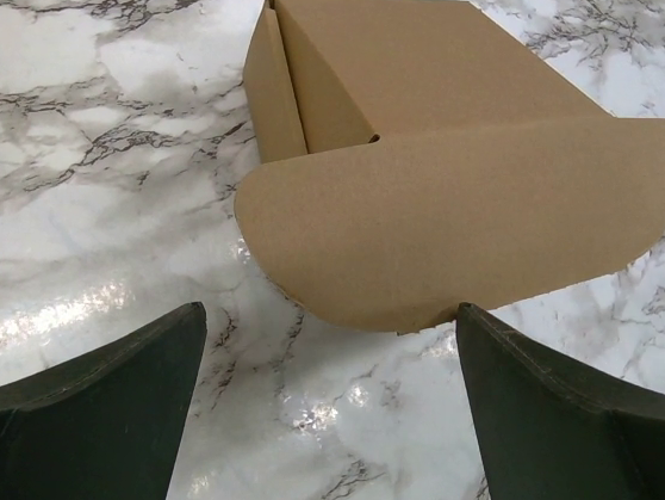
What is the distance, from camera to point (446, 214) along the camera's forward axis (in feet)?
0.465

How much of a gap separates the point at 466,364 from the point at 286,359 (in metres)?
0.117

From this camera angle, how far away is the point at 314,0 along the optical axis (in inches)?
7.76

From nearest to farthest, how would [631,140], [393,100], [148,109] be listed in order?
[393,100]
[631,140]
[148,109]

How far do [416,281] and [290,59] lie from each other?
10.5cm

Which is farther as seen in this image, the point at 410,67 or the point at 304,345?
the point at 304,345

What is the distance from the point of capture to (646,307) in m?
0.326

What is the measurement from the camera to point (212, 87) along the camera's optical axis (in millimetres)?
244

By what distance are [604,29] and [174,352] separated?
399 millimetres

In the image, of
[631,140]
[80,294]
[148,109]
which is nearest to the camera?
[631,140]

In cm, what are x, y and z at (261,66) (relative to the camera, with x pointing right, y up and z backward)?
(-3.1, 8.1, -20.8)

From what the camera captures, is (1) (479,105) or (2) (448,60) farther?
(2) (448,60)

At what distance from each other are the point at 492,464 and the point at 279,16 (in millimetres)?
179

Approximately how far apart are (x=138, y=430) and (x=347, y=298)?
63mm

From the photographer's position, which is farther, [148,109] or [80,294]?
[148,109]

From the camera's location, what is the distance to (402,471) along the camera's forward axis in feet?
0.806

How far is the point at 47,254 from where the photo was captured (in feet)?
0.681

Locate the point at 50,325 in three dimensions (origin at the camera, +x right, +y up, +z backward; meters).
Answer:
(-0.122, -0.032, -0.203)

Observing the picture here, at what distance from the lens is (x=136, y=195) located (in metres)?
0.224

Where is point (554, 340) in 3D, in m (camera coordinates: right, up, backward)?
(0.143, -0.058, -0.293)

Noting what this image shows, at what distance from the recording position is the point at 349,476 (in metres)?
0.236

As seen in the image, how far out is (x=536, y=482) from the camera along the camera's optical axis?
8.6 cm

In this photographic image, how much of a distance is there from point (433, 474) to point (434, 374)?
54 millimetres
